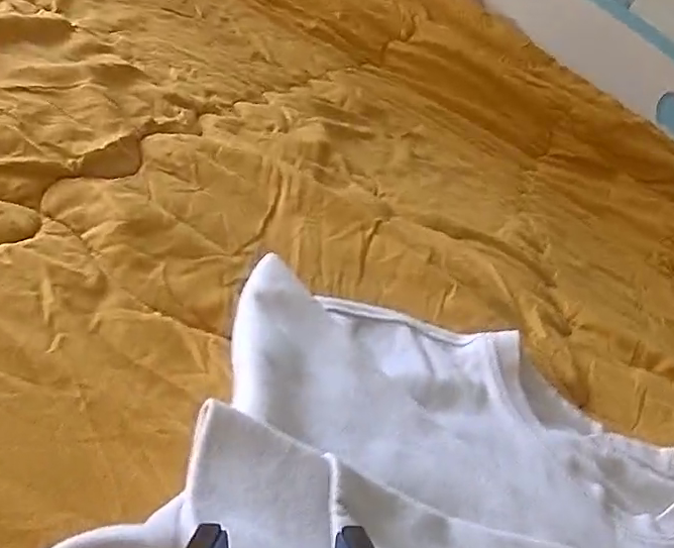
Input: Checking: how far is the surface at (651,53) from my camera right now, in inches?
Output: About 68.5in.
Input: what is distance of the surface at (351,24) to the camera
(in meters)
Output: About 1.364m.
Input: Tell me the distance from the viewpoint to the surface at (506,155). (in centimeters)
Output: About 132.8cm.
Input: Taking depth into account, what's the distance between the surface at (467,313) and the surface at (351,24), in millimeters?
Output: About 987mm.
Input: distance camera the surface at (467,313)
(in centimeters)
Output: About 50.9cm.
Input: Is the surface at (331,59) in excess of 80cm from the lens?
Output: Yep.
